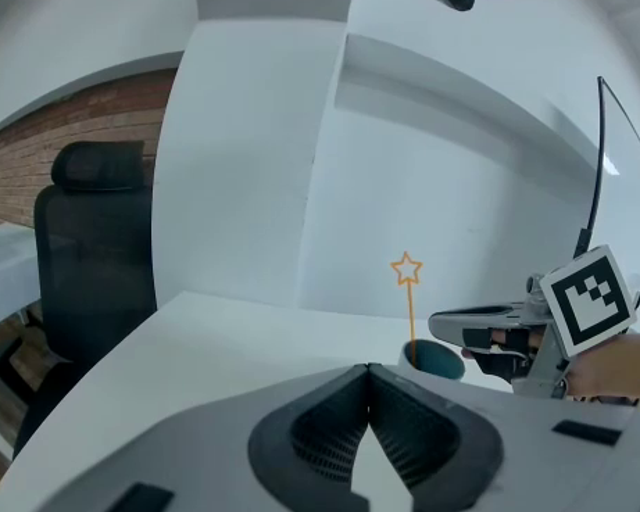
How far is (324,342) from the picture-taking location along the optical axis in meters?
0.400

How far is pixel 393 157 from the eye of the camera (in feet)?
1.946

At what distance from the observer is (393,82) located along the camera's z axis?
532mm

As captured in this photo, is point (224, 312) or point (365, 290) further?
point (365, 290)

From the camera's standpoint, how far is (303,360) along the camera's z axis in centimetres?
34.7

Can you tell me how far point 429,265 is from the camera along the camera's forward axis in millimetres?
671

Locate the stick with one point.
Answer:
(411, 308)

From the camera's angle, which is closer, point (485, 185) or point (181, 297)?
point (181, 297)

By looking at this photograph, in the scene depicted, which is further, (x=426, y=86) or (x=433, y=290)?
(x=433, y=290)

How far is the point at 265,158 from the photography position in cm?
43.7

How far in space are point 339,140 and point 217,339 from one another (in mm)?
600

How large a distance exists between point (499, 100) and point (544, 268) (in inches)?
31.55

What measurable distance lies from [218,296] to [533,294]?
1.958 feet

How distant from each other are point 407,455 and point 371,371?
0.142 ft

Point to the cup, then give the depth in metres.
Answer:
[432, 361], 0.222 metres

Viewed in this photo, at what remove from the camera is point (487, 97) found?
1.385ft

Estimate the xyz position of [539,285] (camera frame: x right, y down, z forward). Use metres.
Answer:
(0.204, 0.026, 0.131)

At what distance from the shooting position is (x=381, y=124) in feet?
1.872

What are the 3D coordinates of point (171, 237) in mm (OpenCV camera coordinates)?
(-374, -47, 490)
